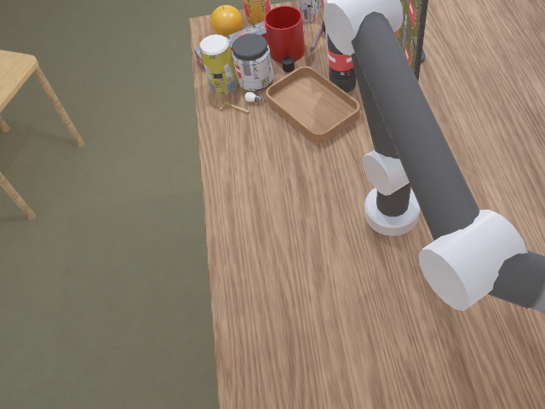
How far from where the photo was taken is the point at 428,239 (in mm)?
1028

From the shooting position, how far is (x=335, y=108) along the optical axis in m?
1.24

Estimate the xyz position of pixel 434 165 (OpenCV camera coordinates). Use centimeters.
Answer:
(18.4, -4.4, 63.4)

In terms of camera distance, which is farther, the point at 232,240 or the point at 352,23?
the point at 232,240

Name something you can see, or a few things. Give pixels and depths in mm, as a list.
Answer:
- jar [252,62]: 1234 mm
- mug [285,37]: 1288 mm
- tray [312,104]: 1256 mm
- can [218,64]: 1236 mm

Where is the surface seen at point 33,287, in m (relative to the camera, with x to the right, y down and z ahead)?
(-0.849, 0.296, 2.063)

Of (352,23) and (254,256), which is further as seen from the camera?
(254,256)

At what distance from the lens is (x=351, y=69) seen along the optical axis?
1.22 m

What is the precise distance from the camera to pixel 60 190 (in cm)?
231.2

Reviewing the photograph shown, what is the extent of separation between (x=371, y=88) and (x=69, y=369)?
5.047ft

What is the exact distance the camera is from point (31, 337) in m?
1.95

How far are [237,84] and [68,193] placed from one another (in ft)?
4.08

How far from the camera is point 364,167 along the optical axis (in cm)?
96.0

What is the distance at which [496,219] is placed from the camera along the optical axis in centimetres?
58.6

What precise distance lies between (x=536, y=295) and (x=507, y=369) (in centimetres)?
36.6

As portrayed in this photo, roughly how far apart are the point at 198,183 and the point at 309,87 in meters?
1.05

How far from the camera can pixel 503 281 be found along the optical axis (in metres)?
0.57

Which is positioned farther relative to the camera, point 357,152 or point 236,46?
point 236,46
